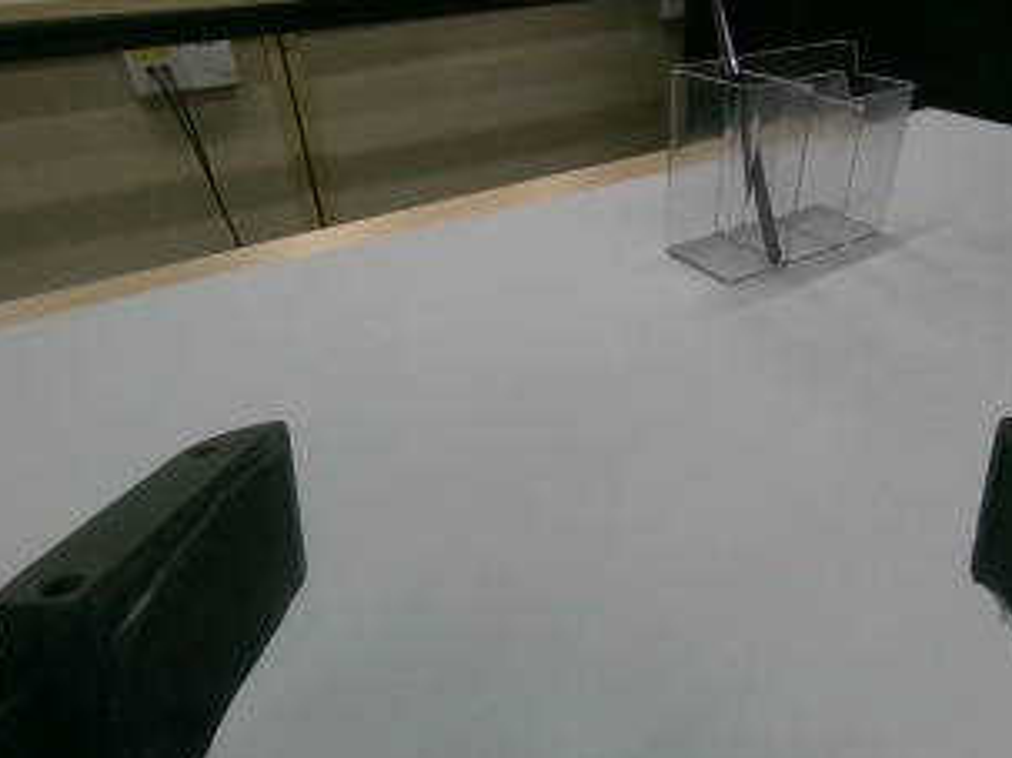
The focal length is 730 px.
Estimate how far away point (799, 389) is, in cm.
30.6
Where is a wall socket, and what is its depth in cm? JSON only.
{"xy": [202, 68], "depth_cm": 125.1}
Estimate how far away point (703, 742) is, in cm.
18.0
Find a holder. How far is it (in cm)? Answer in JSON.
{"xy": [786, 128], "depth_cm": 35.2}
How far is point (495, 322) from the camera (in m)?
0.362
